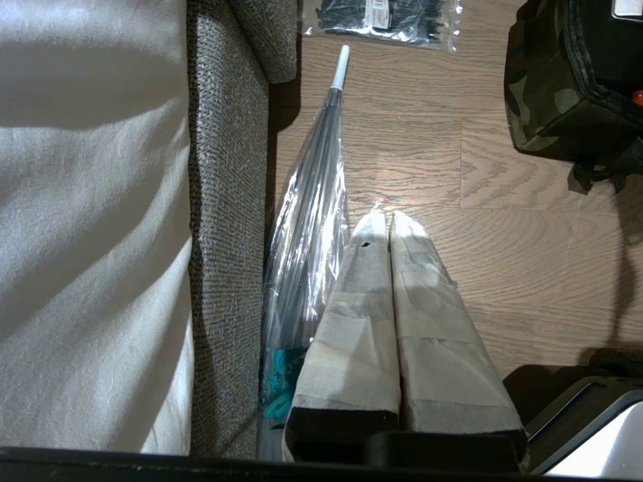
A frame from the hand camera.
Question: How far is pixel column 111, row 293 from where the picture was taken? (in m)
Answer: 0.20 metres.

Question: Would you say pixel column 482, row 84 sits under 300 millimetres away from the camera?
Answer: No.

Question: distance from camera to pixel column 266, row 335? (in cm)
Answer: 54 centimetres.

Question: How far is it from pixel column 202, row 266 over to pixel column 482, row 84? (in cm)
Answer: 50 centimetres.

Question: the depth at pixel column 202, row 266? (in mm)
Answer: 312 millimetres.

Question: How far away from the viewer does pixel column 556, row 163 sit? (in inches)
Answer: 24 inches.

